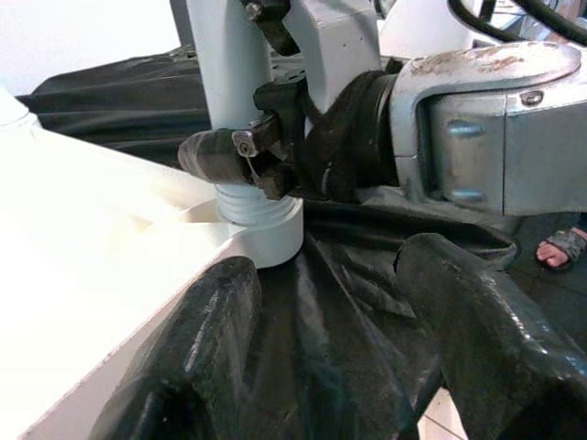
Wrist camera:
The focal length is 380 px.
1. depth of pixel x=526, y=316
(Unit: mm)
Approx. 61mm
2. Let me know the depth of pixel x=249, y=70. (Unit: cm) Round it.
Approx. 18cm
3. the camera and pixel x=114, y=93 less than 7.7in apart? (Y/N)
N
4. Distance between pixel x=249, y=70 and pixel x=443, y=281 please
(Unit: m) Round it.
Approx. 0.15m
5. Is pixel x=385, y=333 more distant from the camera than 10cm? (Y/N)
Y
